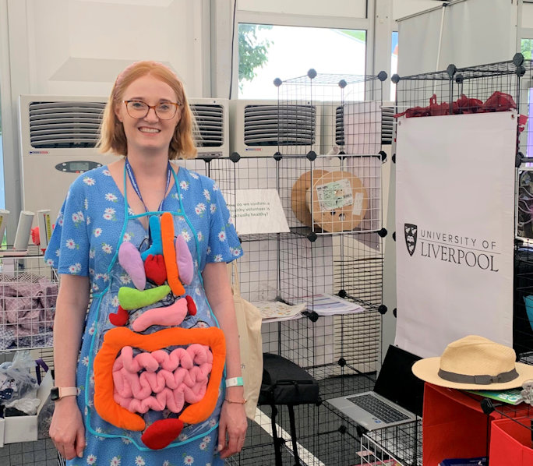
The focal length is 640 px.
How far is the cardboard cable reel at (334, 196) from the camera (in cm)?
284.8
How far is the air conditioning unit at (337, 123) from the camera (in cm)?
297.7
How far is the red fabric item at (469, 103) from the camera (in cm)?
229.5
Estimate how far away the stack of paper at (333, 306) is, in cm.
292.0
